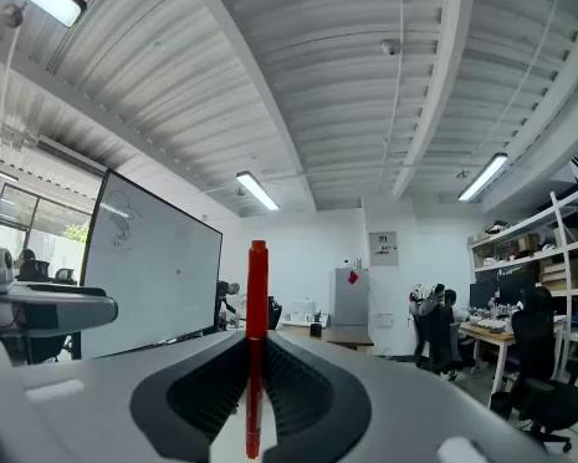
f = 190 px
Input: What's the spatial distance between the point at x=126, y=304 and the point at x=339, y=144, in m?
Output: 2.463 metres
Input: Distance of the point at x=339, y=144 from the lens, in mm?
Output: 2163 millimetres
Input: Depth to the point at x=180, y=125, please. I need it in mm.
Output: 1696 millimetres
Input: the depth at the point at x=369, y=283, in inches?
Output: 113.5 inches
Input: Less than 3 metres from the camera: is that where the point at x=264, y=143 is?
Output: yes
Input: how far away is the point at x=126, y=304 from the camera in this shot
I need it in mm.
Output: 629 millimetres
